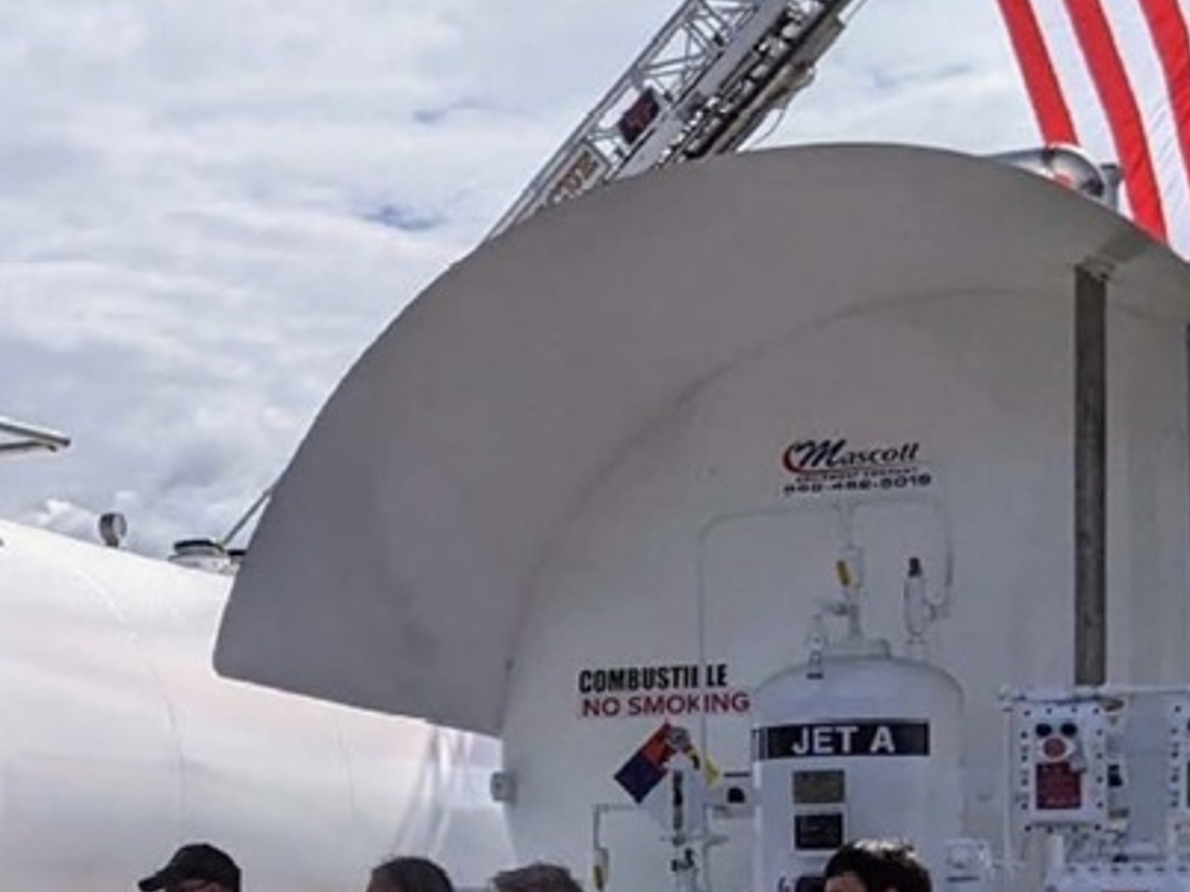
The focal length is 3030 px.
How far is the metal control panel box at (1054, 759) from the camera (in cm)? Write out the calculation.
Edges: (1060, 694), (1060, 826)
Real size ≈ 36.2 cm
Apparent size = 826 - 694 = 132 px
Distance from the camera = focal length * real size / apparent size = 3030 * 36.2 / 132 = 831.0 cm
